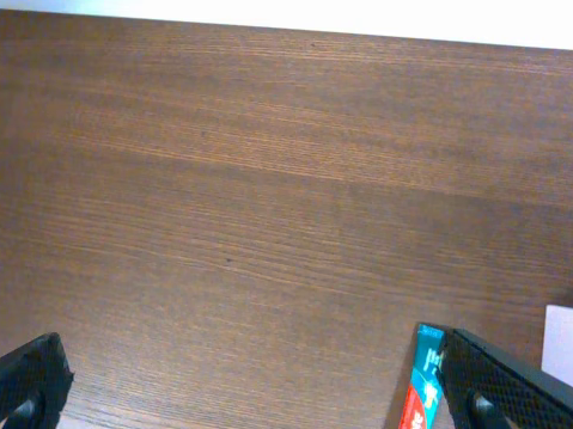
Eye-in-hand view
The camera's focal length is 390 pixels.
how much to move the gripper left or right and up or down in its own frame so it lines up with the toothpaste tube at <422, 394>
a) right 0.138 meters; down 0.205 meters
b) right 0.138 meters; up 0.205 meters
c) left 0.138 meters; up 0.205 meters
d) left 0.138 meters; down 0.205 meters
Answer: a
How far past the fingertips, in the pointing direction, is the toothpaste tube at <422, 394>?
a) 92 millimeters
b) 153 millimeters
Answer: b
